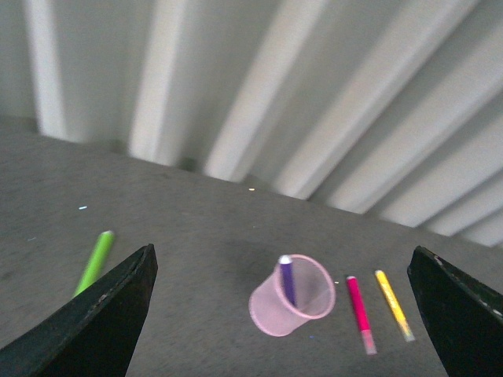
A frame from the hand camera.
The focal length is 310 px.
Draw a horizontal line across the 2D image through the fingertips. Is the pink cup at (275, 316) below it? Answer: yes
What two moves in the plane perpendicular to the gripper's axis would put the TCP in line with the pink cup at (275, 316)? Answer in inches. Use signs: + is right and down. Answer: (0.9, 11.0)
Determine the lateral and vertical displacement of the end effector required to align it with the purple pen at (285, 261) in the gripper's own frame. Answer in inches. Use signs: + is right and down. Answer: (1.4, 8.2)
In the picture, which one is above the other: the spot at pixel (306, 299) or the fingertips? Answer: the fingertips
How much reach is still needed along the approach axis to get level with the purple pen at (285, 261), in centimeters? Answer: 22.9
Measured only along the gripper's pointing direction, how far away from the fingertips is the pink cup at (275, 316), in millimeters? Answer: 200
